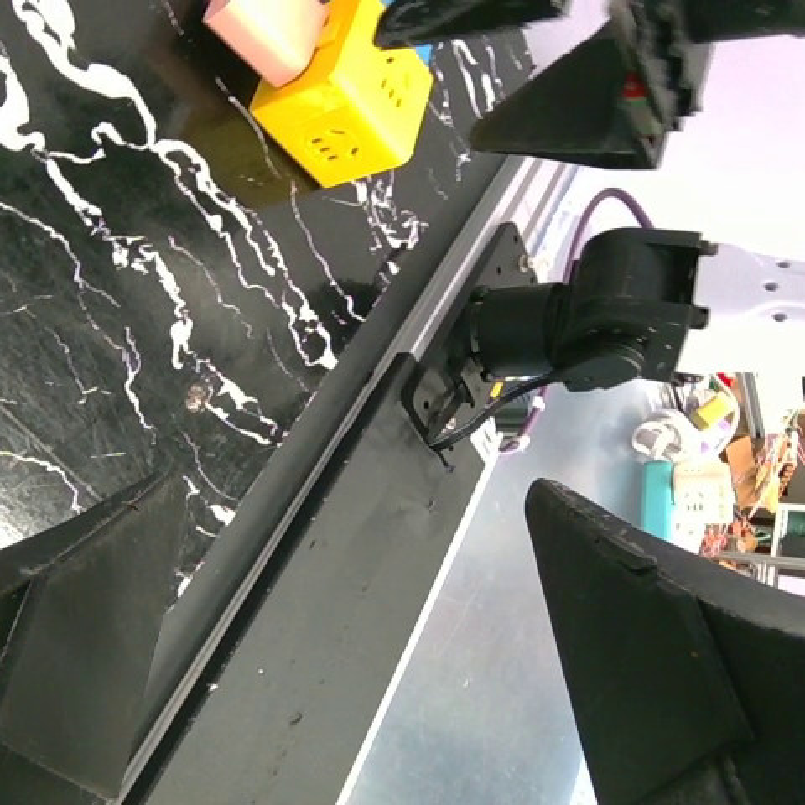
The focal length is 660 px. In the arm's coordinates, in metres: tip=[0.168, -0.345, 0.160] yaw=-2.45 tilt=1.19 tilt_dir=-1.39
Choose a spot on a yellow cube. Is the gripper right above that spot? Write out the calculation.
Yellow cube: at (349, 116)
Spot straight below the gripper: (51, 476)
Gap right in the picture ≈ 0.102 m
Gap up in the picture ≈ 0.164 m
Picture right, in the arm's axes = (cos(yaw), sin(yaw)) = (cos(-2.45), sin(-2.45)) = (-0.770, -0.638)
Picture up, in the arm's axes = (-sin(yaw), cos(yaw)) = (0.638, -0.770)
Move = gap right × picture right + gap up × picture up = 0.102 × (-0.770, -0.638) + 0.164 × (0.638, -0.770) = (0.026, -0.191) m
New position = tip + move = (0.168, -0.345) + (0.026, -0.191) = (0.194, -0.536) m
Distance to move = √(0.026² + (-0.191)²) = 0.193 m
Lined up (within 0.02 m)? 0.193 ≥ 0.02, so no
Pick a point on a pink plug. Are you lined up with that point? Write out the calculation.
Pink plug: at (274, 34)
Spot straight below the gripper: (51, 476)
Gap right in the picture ≈ 0.066 m
Gap up in the picture ≈ 0.191 m
Picture right, in the arm's axes = (cos(yaw), sin(yaw)) = (cos(-2.45), sin(-2.45)) = (-0.770, -0.638)
Picture up, in the arm's axes = (-sin(yaw), cos(yaw)) = (0.638, -0.770)
Move = gap right × picture right + gap up × picture up = 0.066 × (-0.770, -0.638) + 0.191 × (0.638, -0.770) = (0.071, -0.189) m
New position = tip + move = (0.168, -0.345) + (0.071, -0.189) = (0.239, -0.534) m
Distance to move = √(0.071² + (-0.189)²) = 0.202 m
Lined up (within 0.02 m)? 0.202 ≥ 0.02, so no
